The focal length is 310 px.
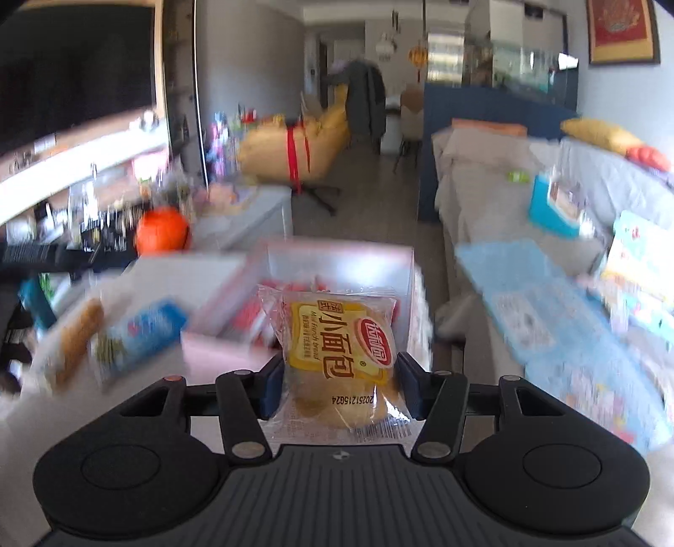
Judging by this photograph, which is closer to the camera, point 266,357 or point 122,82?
point 266,357

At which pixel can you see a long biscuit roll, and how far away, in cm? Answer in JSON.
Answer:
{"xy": [76, 341], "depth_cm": 29.1}

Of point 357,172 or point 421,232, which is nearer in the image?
point 421,232

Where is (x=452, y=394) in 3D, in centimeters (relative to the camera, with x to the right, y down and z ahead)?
(3.0, 3.0, 7.8)

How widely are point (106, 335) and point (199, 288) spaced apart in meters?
0.16

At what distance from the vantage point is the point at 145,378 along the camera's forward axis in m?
0.29

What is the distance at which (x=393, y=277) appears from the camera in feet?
1.29

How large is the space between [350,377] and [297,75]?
18.183ft

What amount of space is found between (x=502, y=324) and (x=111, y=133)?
2.49m

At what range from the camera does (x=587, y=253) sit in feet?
2.19

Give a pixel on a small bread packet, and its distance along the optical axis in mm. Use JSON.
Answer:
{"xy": [337, 345], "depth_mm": 120}

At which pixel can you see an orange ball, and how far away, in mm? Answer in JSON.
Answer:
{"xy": [162, 232], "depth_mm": 664}

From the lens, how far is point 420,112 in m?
2.55

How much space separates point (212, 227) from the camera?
933mm

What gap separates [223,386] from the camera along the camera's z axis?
0.08m

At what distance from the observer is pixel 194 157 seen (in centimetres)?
253.9

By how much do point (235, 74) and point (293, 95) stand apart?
165.4 centimetres

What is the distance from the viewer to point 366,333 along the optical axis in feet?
0.42

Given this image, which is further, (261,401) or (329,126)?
(329,126)

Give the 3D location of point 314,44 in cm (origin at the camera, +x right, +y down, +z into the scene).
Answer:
(-49.4, -442.9, 458.9)

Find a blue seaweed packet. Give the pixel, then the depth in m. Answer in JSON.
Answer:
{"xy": [139, 333], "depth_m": 0.326}

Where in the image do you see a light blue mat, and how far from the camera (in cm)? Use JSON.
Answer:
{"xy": [527, 303], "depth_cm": 51.9}

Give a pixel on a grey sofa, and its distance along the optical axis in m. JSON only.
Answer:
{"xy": [485, 177], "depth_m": 1.253}
